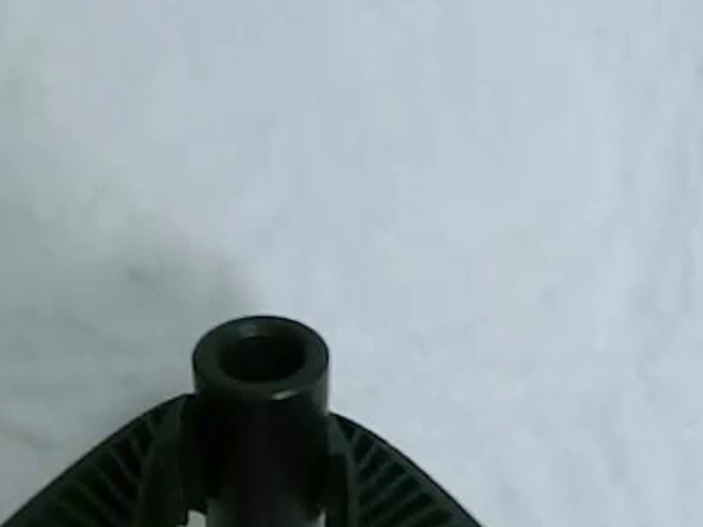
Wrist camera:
- I'd like the distance from the camera to the spot at <658, 402>. A rough figure will do.
- ~148 mm
- Let me know the depth of the spot at <680, 502>. A rough figure will do.
- ~147 mm
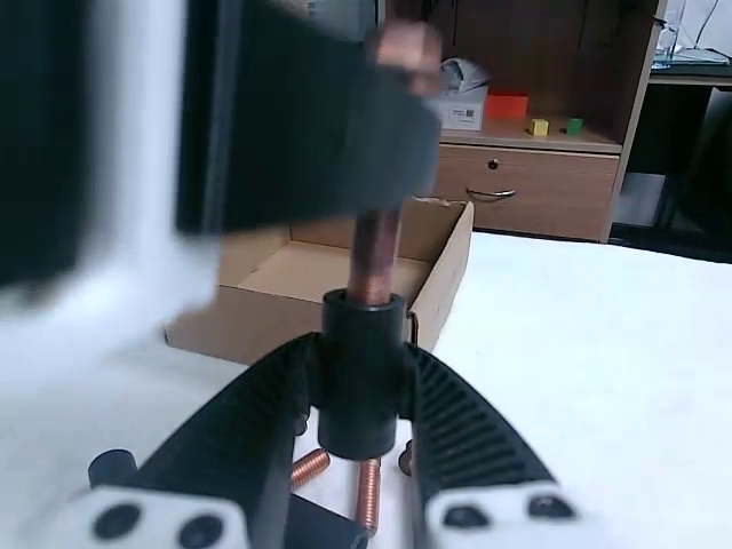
- I'd like the distance from the camera to the spot at <77, 520>. A rough figure will do.
- ~70 mm
- Let me know the depth of the spot at <477, 208>. A rough figure will do.
- ~1181 mm
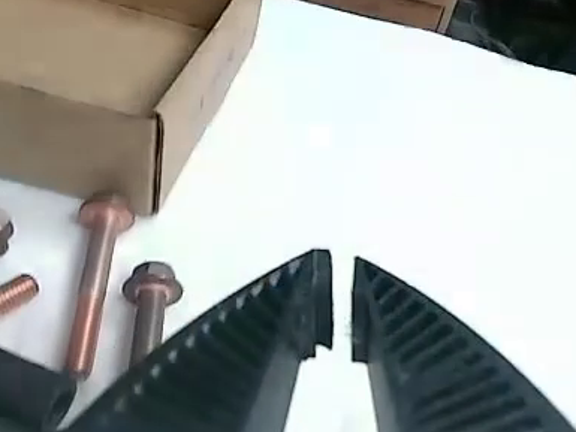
- I'd like the distance from the camera to the white table at <552, 159>. A rough figure will do.
- ~366 mm
- Let me know the depth of the spot at <395, 39>. A rough figure will do.
- ~429 mm
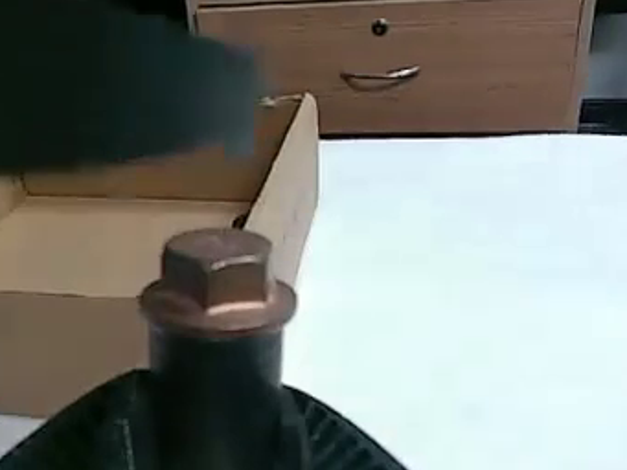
- I'd like the distance from the camera to the black sleeve at <214, 454>. A rough figure will do.
- ~121 mm
- Let me know the depth of the copper bolt at <217, 283>. A rough figure will do.
- ~115 mm
